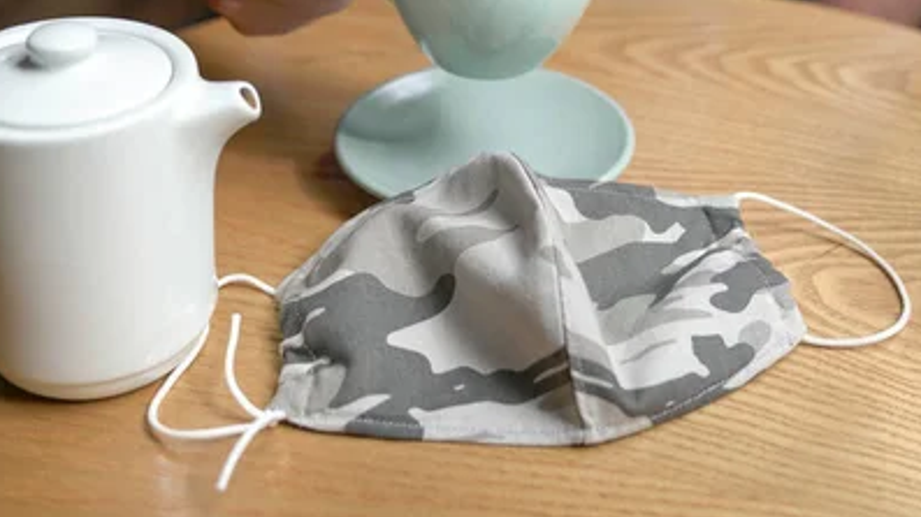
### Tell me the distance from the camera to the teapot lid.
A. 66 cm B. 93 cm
A.

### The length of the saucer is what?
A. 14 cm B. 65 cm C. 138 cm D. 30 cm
A.

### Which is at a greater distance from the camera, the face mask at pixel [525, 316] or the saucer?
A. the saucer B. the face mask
A.

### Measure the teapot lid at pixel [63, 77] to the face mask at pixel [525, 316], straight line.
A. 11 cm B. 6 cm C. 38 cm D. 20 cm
D.

